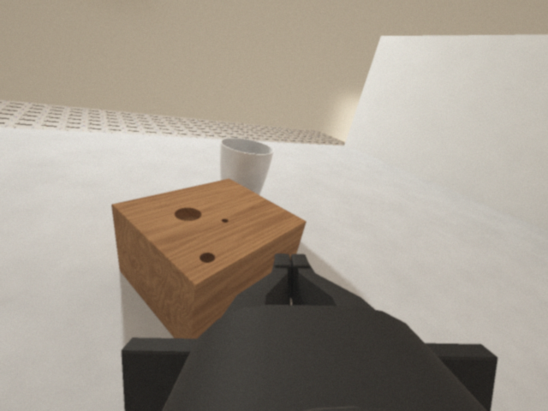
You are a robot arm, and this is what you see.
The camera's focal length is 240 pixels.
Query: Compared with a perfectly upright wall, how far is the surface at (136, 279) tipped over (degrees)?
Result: 0°.
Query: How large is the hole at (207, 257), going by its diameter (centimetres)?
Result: 1.0 centimeters.
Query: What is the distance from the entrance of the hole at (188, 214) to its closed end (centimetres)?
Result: 0.8 centimeters.
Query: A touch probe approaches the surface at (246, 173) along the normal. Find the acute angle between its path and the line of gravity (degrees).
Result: 84°.
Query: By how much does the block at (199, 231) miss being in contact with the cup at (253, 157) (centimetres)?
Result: 3.1 centimeters.
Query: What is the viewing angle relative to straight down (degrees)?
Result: 63°.
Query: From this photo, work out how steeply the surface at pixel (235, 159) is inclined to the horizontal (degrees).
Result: 87°.
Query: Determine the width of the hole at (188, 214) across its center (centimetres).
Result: 2.1 centimeters.
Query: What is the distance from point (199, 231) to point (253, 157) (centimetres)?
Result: 14.6 centimeters.
